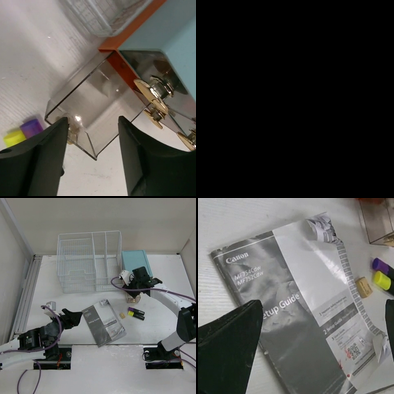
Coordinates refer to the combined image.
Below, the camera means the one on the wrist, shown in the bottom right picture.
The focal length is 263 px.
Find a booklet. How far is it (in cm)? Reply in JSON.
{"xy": [297, 319], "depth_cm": 35.4}
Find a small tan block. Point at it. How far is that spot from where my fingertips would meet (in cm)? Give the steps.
Where the fingertips would meet: pixel (321, 305), depth ~ 14.9 cm
Small tan block: pixel (364, 288), depth ~ 46.1 cm
Forward = object depth - fingertip depth = 46.1 - 14.9 = 31.2 cm
Right of the fingertips ~ 6.3 cm
Down from the fingertips ~ 0.4 cm
Distance = sqrt(forward**2 + right**2 + down**2) = sqrt(31.2**2 + 6.3**2 + 0.4**2) = 31.8 cm
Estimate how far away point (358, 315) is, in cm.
42.5
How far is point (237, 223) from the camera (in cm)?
34.7
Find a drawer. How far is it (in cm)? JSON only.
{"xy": [384, 223], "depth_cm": 54.5}
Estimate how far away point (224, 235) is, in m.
0.33
